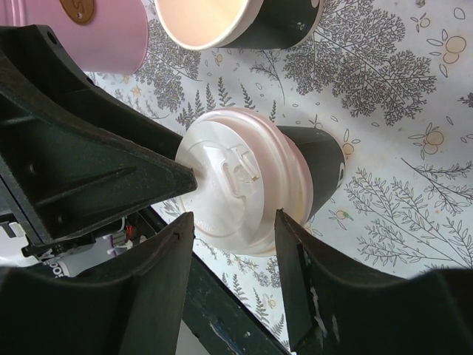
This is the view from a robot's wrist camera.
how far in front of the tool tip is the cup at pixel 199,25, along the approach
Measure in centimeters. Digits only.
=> 13.2
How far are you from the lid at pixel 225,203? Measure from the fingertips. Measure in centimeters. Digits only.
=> 2.0
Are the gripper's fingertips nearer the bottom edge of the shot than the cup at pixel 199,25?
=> yes
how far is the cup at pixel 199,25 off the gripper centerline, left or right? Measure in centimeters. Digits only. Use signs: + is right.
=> -2.5
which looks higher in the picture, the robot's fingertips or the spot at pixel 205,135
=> the spot at pixel 205,135
